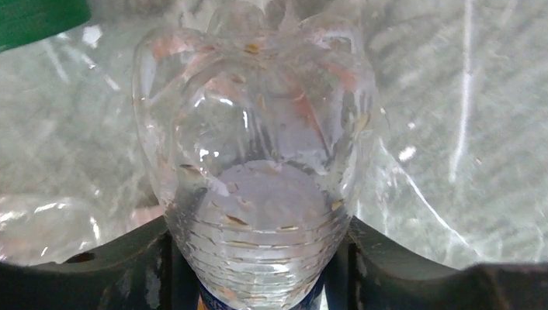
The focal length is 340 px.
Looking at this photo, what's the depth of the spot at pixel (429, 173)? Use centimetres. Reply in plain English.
Along the camera's viewing axis, the spot at pixel (429, 173) is 16.6 cm out.
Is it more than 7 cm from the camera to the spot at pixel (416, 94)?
Yes.
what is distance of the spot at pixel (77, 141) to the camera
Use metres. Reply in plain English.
Relative to the camera, the spot at pixel (77, 141) sits at a depth of 0.149 m.
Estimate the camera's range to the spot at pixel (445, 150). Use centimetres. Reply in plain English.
Seen from the camera, the spot at pixel (445, 150) lies at a depth of 15.9 cm.
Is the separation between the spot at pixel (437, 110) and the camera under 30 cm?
Yes.
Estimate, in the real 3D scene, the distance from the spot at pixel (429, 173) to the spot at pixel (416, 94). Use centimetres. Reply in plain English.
As the crow flies, the spot at pixel (429, 173) to the spot at pixel (416, 94) is 4.5 cm.
